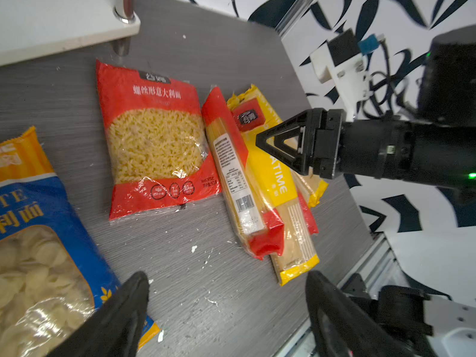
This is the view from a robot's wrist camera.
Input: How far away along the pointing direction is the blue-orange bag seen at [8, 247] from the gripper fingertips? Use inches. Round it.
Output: 3 in
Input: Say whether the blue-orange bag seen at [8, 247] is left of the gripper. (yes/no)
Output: yes
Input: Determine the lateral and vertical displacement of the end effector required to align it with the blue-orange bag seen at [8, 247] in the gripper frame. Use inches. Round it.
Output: left by 7 in, down by 2 in
